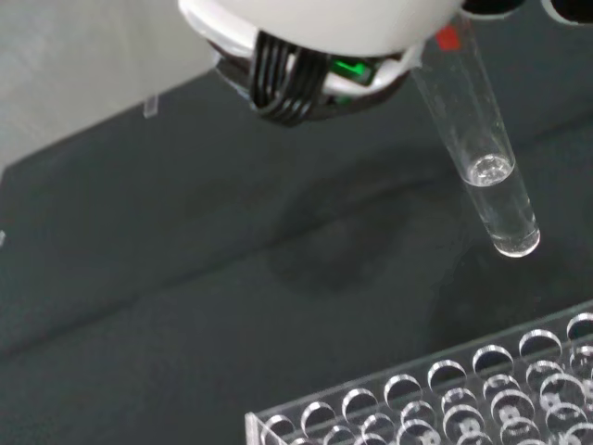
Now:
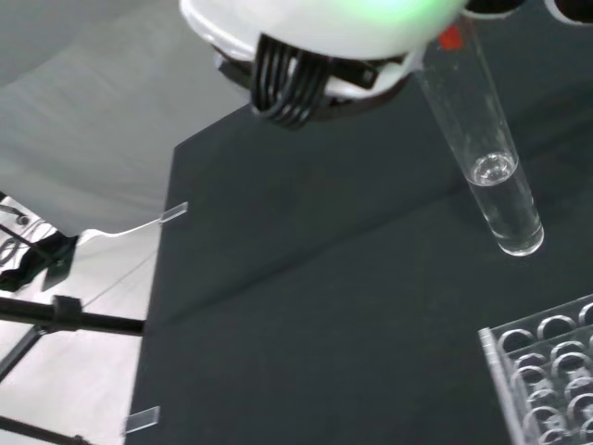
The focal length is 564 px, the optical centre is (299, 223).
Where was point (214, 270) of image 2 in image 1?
[17, 315]
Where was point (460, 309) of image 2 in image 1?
[257, 376]
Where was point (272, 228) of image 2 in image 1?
[88, 271]
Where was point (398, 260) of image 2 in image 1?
[207, 317]
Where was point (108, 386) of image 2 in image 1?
out of view
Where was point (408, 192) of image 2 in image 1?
[229, 242]
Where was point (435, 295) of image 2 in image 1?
[235, 359]
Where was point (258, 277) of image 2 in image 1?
[62, 327]
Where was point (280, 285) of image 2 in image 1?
[83, 337]
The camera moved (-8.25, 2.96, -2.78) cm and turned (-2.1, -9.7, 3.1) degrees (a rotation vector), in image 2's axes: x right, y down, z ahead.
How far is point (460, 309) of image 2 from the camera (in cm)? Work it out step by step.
In image 1: (257, 376)
Lens distortion: small
Without the rotation = (257, 376) rotated by (2.1, 9.7, -3.1) degrees = (360, 354)
Parallax in x = 360 − 460 = -100 px
Pixels from centre = 360 − 299 = 61 px
Depth = (focal length × move right − pixels from centre × move ahead) ÷ parallax = (564 × (-8.25) − 61 × (-2.78)) ÷ (-100) = (-4653 − (-169.58)) ÷ (-100) = -4483.42 ÷ (-100) = 44.8 cm
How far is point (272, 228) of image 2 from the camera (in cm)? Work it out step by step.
In image 1: (88, 271)
Lens distortion: small
Without the rotation = (88, 271) rotated by (2.1, 9.7, -3.1) degrees = (194, 257)
Parallax in x = 194 − 272 = -78 px
Pixels from centre = 194 − 299 = -105 px
Depth = (focal length × move right − pixels from centre × move ahead) ÷ parallax = (564 × (-8.25) − (-105) × (-2.78)) ÷ (-78) = (-4653 − 291.9) ÷ (-78) = -4944.9 ÷ (-78) = 63.4 cm
